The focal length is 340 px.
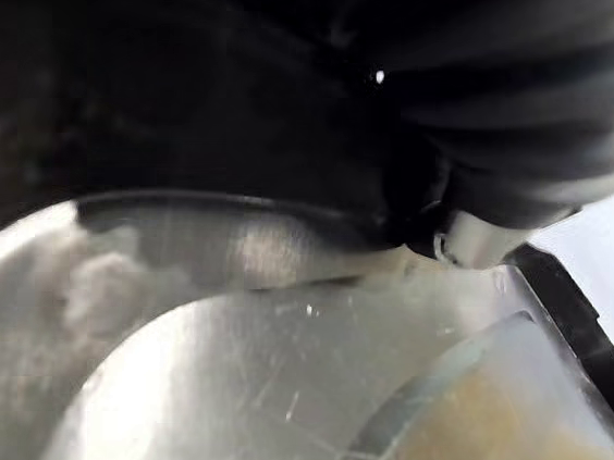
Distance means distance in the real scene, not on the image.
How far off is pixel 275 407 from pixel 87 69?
0.259ft

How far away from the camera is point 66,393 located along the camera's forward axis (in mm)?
61

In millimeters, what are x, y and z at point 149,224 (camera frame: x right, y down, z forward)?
(-35, -1, 76)

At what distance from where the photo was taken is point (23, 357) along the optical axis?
0.061 m

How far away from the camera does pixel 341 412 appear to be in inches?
3.26

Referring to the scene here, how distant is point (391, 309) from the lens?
104 millimetres

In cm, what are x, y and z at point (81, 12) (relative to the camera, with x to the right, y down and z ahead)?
(-4.0, -3.9, 6.2)

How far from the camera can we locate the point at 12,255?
0.213ft

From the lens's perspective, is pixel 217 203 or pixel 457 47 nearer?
pixel 457 47

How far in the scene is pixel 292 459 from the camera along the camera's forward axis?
0.234 feet

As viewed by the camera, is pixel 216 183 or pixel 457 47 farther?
pixel 216 183

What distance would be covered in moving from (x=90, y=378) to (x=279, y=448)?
0.040 m

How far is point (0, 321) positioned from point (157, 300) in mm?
27

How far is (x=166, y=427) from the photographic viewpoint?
64mm

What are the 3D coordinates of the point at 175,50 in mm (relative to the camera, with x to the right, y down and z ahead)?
(-27, -37, 71)

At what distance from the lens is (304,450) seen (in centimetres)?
7.4

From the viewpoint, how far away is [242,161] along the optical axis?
0.082 m

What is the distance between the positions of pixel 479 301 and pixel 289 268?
0.268 ft

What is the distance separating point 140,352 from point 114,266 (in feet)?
0.062
